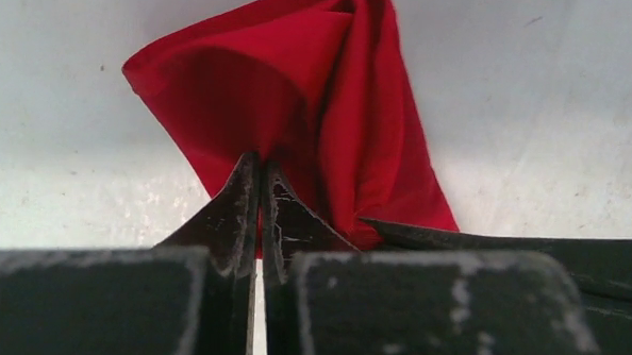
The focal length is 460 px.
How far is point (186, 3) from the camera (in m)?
0.145
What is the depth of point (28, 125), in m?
0.145
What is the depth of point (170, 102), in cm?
14.7
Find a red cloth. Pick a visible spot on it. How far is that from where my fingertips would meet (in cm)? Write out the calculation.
Where the fingertips would meet: pixel (262, 170), depth ≈ 14.9 cm
Red cloth: pixel (276, 81), depth ≈ 14.2 cm
Forward = object depth − fingertip depth = 14.2 − 14.9 = -0.7 cm
Right of the fingertips ≈ 0.4 cm
Down from the fingertips ≈ -2.8 cm
Distance = √(forward² + right² + down²) = √((-0.7)² + 0.4² + (-2.8)²) = 2.9 cm
